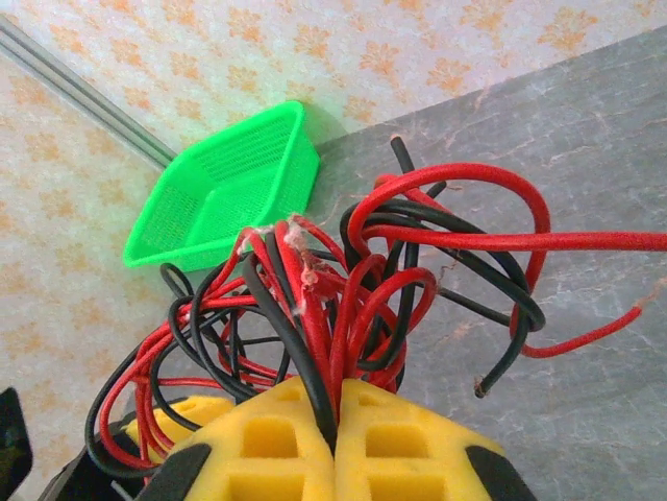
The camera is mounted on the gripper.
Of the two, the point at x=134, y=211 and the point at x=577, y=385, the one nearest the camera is the point at x=577, y=385.
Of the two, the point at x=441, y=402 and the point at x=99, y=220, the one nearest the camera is the point at x=441, y=402.
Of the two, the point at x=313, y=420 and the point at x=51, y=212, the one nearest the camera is the point at x=313, y=420.
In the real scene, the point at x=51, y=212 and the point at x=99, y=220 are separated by 7.5 cm, point to point.
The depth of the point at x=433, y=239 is 9.0 cm.
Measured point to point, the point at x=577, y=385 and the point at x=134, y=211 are 76.4 cm apart.
